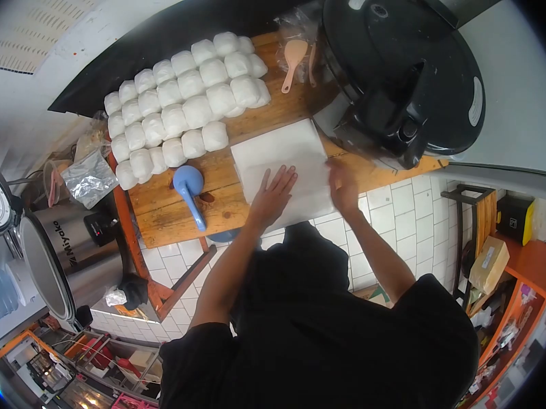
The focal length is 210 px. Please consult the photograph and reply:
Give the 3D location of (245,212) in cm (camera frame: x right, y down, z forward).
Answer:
(-8.4, 2.5, 63.9)

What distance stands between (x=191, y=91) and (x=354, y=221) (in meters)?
0.570

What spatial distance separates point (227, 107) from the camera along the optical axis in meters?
0.523

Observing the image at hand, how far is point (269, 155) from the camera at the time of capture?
0.610m

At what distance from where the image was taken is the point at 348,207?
1.598 ft

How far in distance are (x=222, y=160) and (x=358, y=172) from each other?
0.421 meters

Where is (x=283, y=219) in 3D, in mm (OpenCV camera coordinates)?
(33, 47, 639)

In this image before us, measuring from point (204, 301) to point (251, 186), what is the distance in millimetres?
383

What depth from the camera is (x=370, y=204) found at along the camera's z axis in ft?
4.687

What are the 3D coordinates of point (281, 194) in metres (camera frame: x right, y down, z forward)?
(0.023, -0.028, 0.571)

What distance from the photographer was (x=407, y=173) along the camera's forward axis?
0.611 meters

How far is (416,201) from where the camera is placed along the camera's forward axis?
1.262 m

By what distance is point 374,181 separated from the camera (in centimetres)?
60.1

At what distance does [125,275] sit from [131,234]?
6.22 inches

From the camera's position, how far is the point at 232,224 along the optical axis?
0.638 metres

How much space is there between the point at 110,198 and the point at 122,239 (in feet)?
0.500

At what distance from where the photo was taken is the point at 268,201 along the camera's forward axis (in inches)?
21.85

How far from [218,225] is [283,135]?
0.341 m
